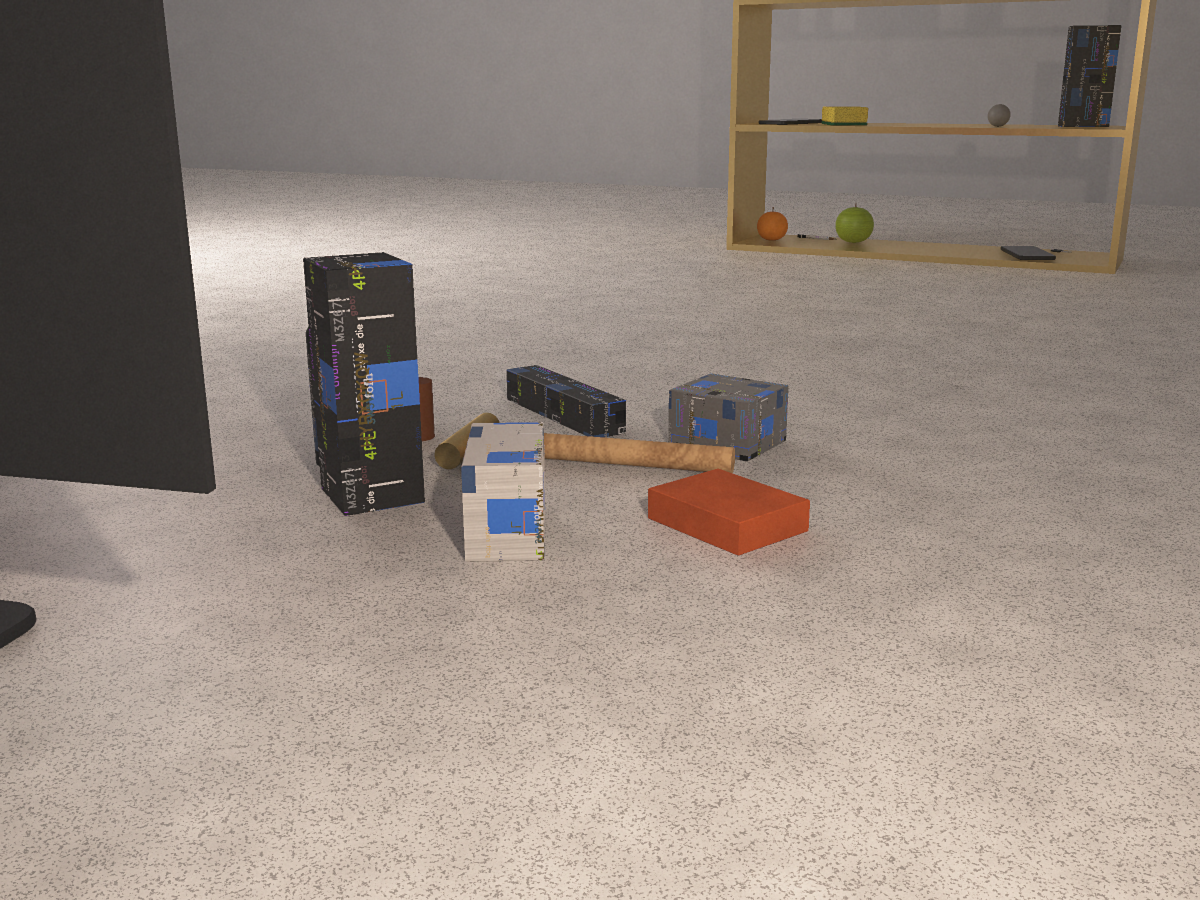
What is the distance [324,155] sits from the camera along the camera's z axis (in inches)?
186.56

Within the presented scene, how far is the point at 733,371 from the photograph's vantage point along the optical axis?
149.0cm

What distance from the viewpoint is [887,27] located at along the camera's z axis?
11.888ft

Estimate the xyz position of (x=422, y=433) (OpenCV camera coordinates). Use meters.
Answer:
(-0.183, -0.017, 1.204)

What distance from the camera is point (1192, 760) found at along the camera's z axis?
2.088 ft

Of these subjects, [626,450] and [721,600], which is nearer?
[721,600]

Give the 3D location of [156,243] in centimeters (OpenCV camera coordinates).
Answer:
(-23.0, -10.7, 60.6)

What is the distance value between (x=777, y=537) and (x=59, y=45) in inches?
23.87

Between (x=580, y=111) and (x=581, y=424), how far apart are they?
3174 millimetres

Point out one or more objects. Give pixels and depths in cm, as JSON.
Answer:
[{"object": "hammer", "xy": [603, 451], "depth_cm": 111.8}]

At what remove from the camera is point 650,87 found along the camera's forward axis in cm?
402.8

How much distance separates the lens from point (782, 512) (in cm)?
93.4

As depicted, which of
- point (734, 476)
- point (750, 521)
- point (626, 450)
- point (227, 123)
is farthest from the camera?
point (227, 123)

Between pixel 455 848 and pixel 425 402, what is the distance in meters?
0.684

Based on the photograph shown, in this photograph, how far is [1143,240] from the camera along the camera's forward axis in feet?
8.777

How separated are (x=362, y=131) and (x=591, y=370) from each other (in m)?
3.457

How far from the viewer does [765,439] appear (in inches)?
45.70

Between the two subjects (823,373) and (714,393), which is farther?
(823,373)
